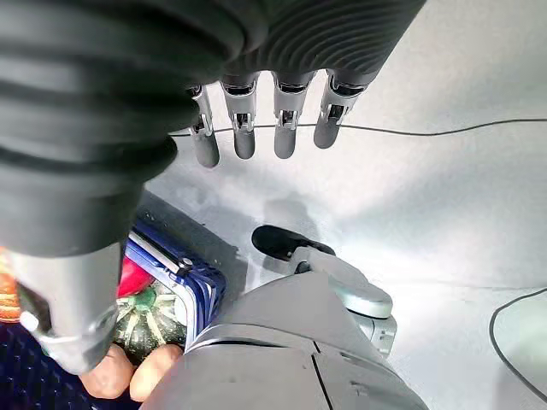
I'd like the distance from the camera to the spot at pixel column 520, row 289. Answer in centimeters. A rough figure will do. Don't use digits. Fifty-nine centimetres.
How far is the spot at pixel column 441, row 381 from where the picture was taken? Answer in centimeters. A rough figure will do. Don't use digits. Sixty-one centimetres.
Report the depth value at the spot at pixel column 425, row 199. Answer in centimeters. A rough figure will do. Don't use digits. Sixty centimetres.
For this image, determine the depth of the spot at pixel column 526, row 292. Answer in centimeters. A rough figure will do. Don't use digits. Fifty-nine centimetres.
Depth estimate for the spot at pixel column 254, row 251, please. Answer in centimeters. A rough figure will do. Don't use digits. Sixty-three centimetres.
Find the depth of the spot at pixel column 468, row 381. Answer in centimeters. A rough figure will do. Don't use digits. Sixty centimetres.
